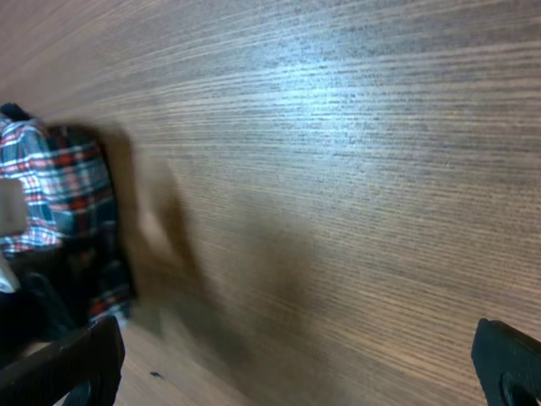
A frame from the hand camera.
> Tell me how much farther the gripper must advance to line up with the plaid cloth seen at x=33, y=152. I need it in m. A rough figure will do.
0.22 metres
> Is the target, the plaid cloth seen at x=33, y=152, left or right of where the fingers are?
left
